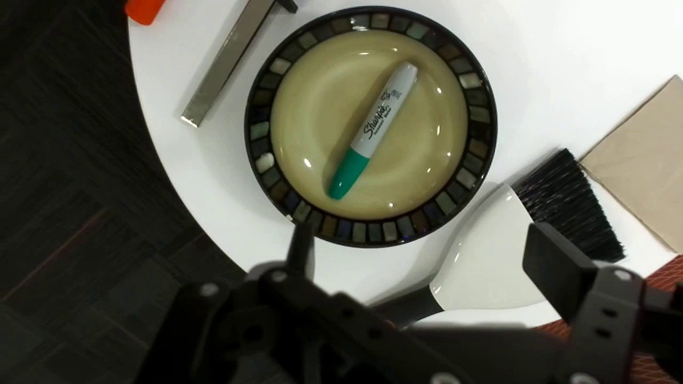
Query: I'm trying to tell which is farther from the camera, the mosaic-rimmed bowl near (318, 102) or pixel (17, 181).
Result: Comparing pixel (17, 181) and the mosaic-rimmed bowl near (318, 102), the more distant object is pixel (17, 181).
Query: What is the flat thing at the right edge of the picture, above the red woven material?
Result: It is a flat, tan, square-cornered piece that looks like paper or a napkin.
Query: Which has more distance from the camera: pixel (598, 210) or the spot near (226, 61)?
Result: Between pixel (598, 210) and the spot near (226, 61), the one that lies farther from the camera is pixel (598, 210).
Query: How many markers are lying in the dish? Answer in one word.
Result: One
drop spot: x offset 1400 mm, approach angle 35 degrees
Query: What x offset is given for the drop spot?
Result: 1400 mm
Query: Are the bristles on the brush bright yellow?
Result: No, they are black.
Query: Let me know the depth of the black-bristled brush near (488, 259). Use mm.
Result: The black-bristled brush near (488, 259) appears at a camera distance of 423 mm.
